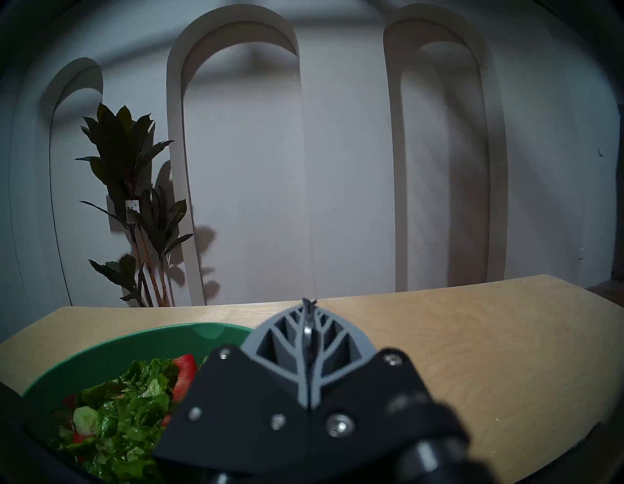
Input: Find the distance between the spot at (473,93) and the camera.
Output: Approx. 1.44 m.
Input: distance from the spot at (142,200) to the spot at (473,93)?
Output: Approx. 2.25 m.
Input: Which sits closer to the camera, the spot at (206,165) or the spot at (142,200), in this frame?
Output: The spot at (142,200).
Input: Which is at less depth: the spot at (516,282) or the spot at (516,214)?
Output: The spot at (516,282).
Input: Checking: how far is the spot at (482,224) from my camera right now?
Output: Approx. 1.57 m.
